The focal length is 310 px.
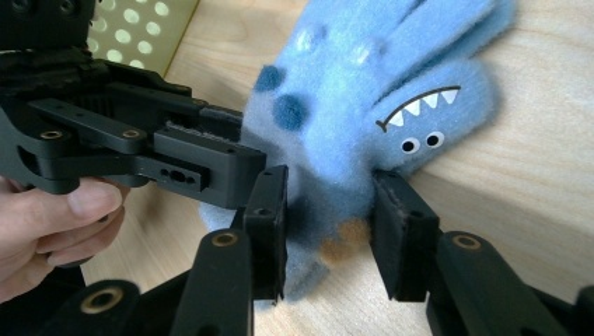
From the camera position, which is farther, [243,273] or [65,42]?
[65,42]

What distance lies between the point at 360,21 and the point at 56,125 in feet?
0.38

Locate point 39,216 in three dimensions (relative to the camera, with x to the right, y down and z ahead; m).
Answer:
(-0.100, 0.019, 0.118)

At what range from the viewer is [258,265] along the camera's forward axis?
0.230ft

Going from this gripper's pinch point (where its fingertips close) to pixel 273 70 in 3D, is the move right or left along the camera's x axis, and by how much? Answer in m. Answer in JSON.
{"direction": "left", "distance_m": 0.018}

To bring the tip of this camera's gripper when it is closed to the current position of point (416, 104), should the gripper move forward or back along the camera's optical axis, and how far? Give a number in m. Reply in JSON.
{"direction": "back", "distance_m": 0.020}

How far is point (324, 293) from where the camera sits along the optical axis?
117mm

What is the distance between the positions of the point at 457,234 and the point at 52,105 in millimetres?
141

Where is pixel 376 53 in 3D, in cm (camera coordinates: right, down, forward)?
(2.6, -3.7, 9.9)

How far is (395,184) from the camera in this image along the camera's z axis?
0.263 ft

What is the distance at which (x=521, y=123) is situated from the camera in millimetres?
87

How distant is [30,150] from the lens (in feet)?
0.32

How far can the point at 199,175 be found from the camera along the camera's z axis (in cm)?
10.7

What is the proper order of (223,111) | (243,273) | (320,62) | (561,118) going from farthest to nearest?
(223,111)
(320,62)
(561,118)
(243,273)

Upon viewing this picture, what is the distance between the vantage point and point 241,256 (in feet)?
0.20

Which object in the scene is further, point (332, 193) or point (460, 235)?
point (332, 193)

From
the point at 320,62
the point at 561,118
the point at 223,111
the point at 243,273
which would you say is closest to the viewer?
the point at 243,273

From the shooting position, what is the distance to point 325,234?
0.319 feet

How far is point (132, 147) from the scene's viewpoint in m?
0.11

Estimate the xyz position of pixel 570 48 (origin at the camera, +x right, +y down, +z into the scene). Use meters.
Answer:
(0.076, -0.033, 0.084)

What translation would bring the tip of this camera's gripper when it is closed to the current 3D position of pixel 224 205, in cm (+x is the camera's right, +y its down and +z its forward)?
(-3.6, 0.7, 0.2)

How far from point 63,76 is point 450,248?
167 mm

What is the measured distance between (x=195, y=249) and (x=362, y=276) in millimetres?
106

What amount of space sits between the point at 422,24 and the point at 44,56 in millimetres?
160

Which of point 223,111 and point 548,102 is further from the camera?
point 223,111

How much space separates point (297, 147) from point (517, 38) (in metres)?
0.08

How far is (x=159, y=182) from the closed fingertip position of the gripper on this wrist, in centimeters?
6.2
